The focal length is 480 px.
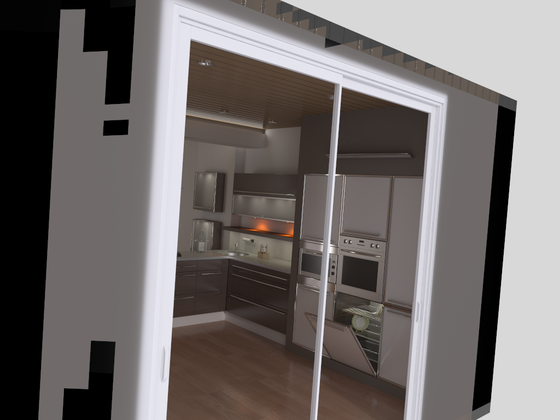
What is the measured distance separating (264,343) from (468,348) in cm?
247

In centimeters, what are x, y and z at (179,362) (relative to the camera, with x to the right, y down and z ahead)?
(-104, 156, 498)

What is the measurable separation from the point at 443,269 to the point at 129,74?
280 centimetres

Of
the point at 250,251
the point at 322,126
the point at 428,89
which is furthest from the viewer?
the point at 250,251

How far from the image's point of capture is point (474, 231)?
160 inches

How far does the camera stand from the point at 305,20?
104 inches

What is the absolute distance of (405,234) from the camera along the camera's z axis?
4.47 m

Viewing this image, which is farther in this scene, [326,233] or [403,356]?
[403,356]

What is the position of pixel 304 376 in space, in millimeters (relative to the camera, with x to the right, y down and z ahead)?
(243, 1660, 4834)

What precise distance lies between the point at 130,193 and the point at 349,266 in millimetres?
3256

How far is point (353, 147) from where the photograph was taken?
4.95 metres

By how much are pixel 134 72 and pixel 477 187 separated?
3.05 metres

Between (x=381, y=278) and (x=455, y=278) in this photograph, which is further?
(x=381, y=278)

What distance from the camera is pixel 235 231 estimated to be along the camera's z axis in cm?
691

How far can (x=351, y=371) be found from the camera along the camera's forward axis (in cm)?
488

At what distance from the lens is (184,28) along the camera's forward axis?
2.19 metres

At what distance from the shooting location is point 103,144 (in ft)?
6.42

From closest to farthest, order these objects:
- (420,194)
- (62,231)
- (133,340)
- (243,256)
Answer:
1. (62,231)
2. (133,340)
3. (420,194)
4. (243,256)

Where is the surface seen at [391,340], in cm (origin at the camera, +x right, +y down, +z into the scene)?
(105, 123, 455)

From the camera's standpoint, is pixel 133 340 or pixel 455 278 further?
pixel 455 278

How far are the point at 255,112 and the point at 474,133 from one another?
2.48 meters

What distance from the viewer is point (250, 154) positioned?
720cm

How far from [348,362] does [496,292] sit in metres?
1.57
